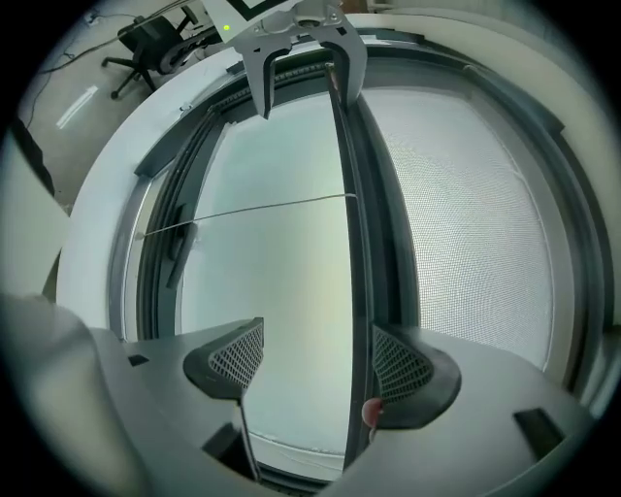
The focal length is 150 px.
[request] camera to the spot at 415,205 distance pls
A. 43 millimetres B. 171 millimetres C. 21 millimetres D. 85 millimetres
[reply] B. 171 millimetres
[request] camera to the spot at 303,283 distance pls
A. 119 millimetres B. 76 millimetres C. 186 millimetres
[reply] C. 186 millimetres
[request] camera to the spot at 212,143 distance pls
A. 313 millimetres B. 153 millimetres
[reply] A. 313 millimetres
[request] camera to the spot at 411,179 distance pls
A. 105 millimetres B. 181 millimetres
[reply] B. 181 millimetres
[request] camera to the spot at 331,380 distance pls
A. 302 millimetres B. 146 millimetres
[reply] B. 146 millimetres
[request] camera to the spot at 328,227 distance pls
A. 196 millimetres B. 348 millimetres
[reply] A. 196 millimetres
